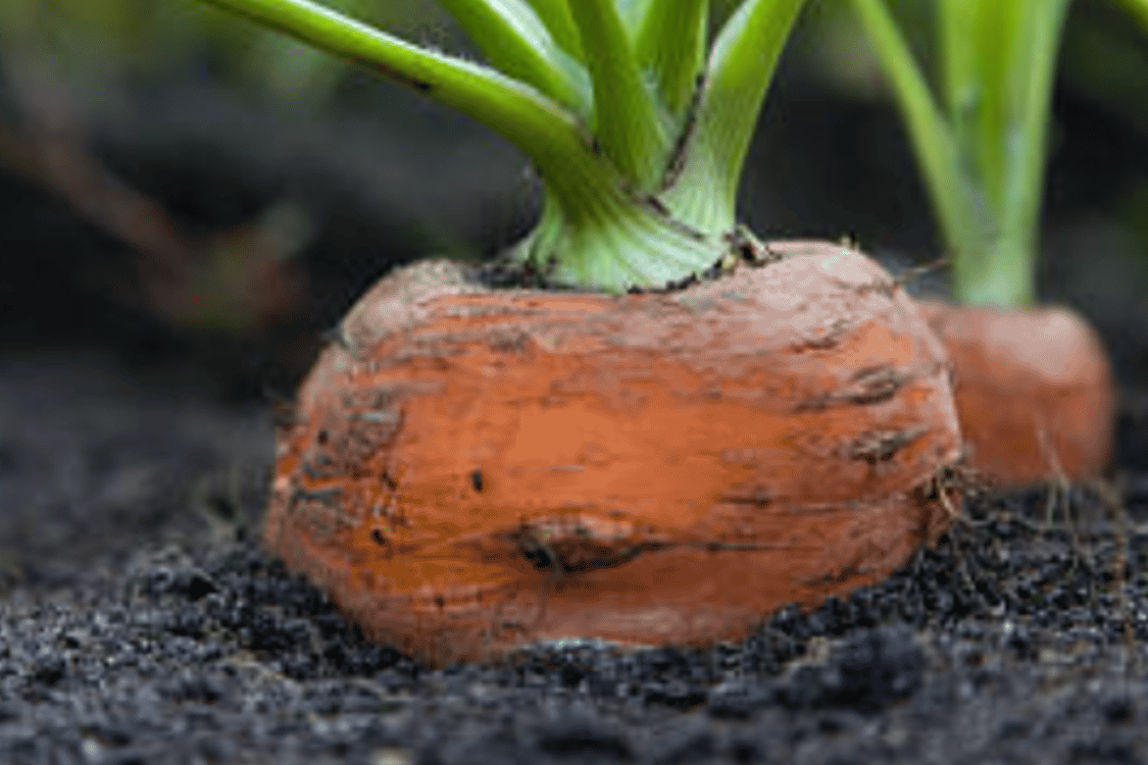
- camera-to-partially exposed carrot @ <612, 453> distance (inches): 7.3
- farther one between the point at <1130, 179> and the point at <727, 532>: point at <1130, 179>
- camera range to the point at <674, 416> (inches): 7.3
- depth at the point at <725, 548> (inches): 7.3
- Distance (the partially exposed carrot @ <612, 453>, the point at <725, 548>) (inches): 0.4
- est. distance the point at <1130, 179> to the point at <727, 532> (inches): 9.6
